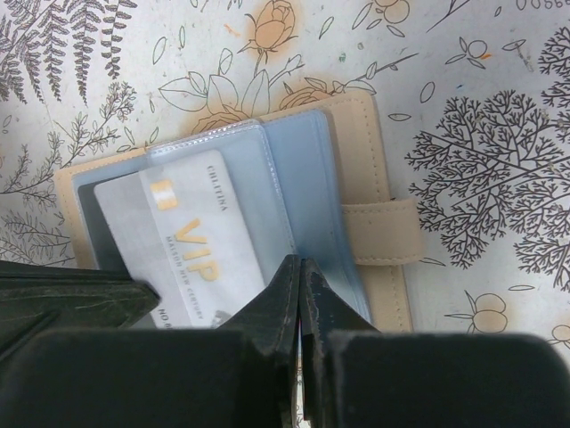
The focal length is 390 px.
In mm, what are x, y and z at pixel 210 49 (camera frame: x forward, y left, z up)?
(163, 31, 69)

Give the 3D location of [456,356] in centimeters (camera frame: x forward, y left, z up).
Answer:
(3.1, -1.4, -1.2)

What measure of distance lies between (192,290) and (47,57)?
0.468ft

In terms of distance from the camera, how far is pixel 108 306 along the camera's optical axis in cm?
16.1

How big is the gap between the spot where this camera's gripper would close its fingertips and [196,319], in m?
0.054

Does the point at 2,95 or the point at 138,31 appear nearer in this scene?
the point at 138,31

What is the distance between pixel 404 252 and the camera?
134 mm

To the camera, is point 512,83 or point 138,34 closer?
point 512,83

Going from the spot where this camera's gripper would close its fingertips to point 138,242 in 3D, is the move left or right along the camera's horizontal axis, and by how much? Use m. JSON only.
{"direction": "left", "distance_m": 0.068}

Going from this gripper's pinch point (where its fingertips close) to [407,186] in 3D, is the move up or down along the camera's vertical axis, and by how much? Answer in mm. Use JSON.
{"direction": "up", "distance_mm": 30}

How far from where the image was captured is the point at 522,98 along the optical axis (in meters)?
0.121

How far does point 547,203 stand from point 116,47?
190mm

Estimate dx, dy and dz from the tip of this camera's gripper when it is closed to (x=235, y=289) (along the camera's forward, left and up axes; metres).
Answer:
(0.010, 0.026, -0.011)

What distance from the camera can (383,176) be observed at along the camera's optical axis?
0.446 ft

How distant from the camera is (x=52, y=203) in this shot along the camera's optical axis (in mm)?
213

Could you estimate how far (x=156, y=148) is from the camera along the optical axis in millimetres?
164

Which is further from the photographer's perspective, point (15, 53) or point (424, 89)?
point (15, 53)

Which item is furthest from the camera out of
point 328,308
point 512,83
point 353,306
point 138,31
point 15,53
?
point 15,53

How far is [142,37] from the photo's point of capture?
17.6cm

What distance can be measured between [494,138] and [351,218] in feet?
0.180

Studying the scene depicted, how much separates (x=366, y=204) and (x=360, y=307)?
0.130 ft

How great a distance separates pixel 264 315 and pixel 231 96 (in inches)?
4.13

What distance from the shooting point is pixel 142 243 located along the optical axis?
0.165 metres

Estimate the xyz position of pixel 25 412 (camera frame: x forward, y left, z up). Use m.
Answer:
(0.030, 0.020, -0.015)

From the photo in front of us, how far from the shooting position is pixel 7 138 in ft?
0.722

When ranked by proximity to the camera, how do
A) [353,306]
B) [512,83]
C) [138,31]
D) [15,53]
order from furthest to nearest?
[15,53] → [138,31] → [353,306] → [512,83]

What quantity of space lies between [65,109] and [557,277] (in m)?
0.228
